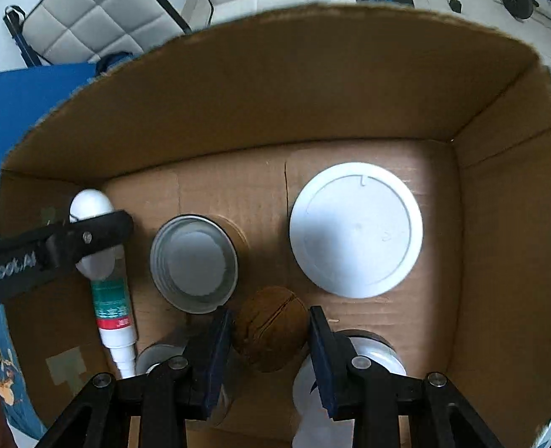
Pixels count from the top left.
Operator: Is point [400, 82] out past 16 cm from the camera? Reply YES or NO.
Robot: NO
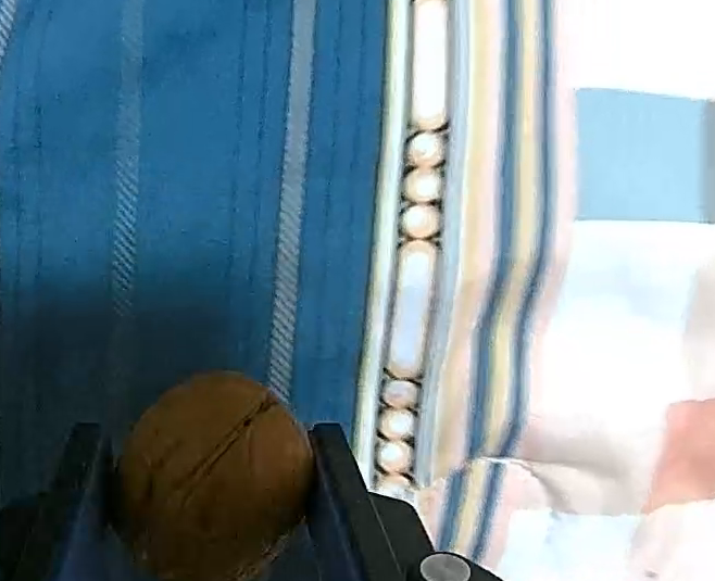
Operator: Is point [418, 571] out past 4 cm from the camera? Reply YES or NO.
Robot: YES
